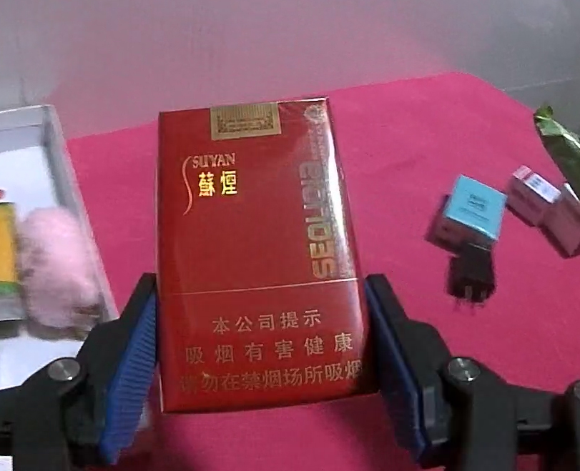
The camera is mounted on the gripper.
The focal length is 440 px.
Say the depth of the spot at pixel (262, 189). [cm] Answer in JSON. -> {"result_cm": 11.6}
is the spot at pixel (494, 291) nearer to camera compared to the spot at pixel (316, 369)
Answer in JSON. -> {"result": false}
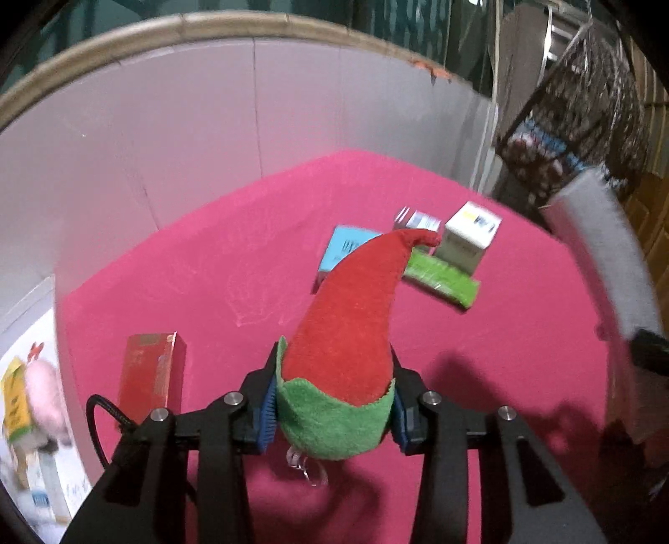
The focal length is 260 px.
Say the depth of the spot at pixel (308, 93). [cm] Answer in JSON. -> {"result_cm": 37.2}
is the spot at pixel (503, 129) nearer to camera compared to the spot at pixel (325, 142)
Answer in JSON. -> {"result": false}
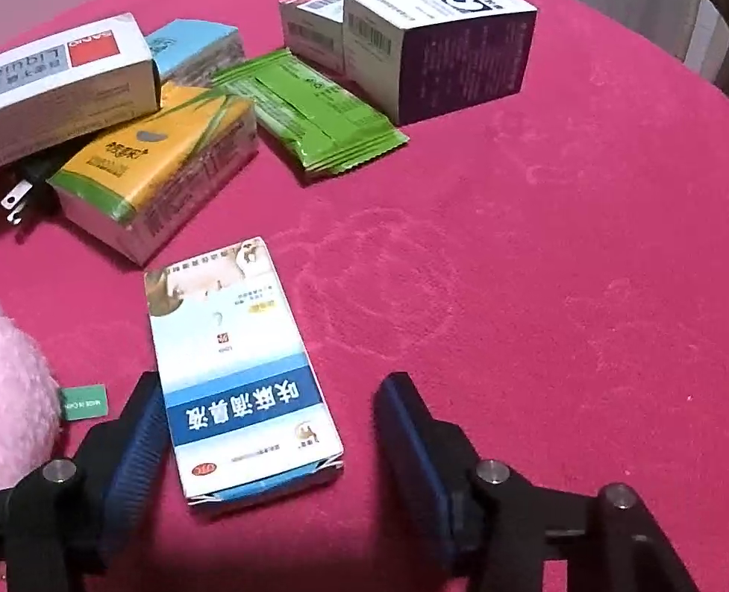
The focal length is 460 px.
Say the depth of the spot at pixel (77, 520). [cm] Answer in JSON. -> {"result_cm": 6.2}
is the spot at pixel (301, 582) nearer to camera compared to the spot at pixel (469, 42)
Answer in JSON. -> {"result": true}
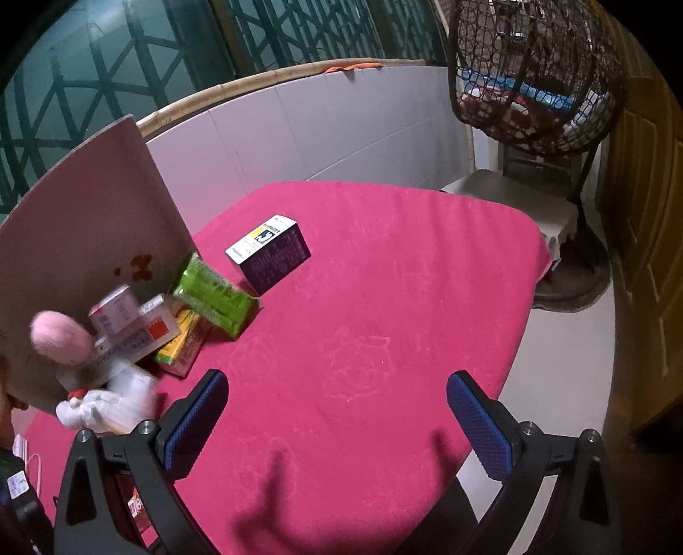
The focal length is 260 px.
Say the depth of the spot at pixel (213, 138). [cm] Answer in JSON. -> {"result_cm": 46.5}
is the spot at pixel (301, 517) nearer to camera compared to the spot at pixel (281, 320)
Answer in JSON. -> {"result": true}
